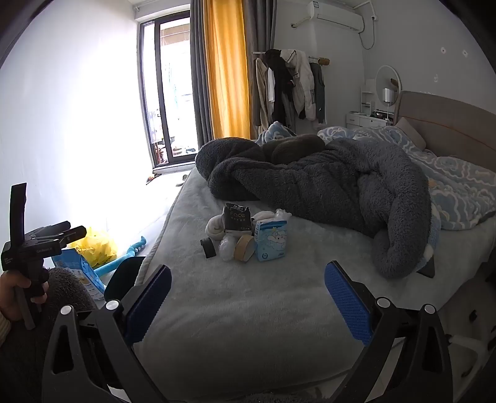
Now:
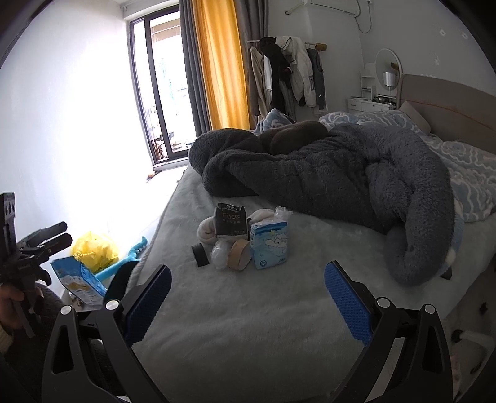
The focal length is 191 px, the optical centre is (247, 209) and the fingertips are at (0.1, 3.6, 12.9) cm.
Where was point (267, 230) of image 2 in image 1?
[269, 227]
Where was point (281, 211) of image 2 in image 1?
[281, 213]
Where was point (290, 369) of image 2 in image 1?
[288, 346]
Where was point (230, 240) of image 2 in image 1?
[236, 235]
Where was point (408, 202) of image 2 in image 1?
[390, 206]
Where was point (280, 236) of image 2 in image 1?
[280, 233]
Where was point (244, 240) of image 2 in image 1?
[249, 235]
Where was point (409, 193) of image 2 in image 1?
[392, 199]
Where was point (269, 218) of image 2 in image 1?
[270, 218]
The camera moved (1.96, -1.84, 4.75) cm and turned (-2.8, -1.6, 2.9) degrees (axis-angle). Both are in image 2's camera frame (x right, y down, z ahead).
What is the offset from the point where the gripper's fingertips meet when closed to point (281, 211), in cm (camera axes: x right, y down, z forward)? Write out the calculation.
Same point in image 1: (281, 213)
Lens distortion: small
With the camera's turn undone = (281, 213) rotated by (2.8, 1.6, -2.9) degrees = (286, 202)
Parallax in y = 202 − 211 = -9 px, too small to triangulate
Estimated depth ≈ 32.8 cm
Right of the camera ≈ 5.9 cm
Down from the camera ≈ 0.5 cm
From the fingertips = (right, down, depth) − fingertips = (5.9, 0.5, 32.8) − (0.1, 3.6, 12.9) = (5.8, -3.1, 19.9) cm
If I closed now, would that point be between the fingertips? no
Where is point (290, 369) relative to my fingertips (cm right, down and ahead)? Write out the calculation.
Same point in image 1: (288, 346)
Lens distortion: too large to triangulate
Estimated depth ≈ 15.5 cm
Right of the camera ≈ 4.8 cm
Down from the camera ≈ 18.3 cm
From the fingertips = (right, down, depth) − fingertips = (4.8, 18.3, 15.5) − (0.1, 3.6, 12.9) = (4.7, 14.7, 2.6) cm
If I closed now, would that point be between the fingertips? no
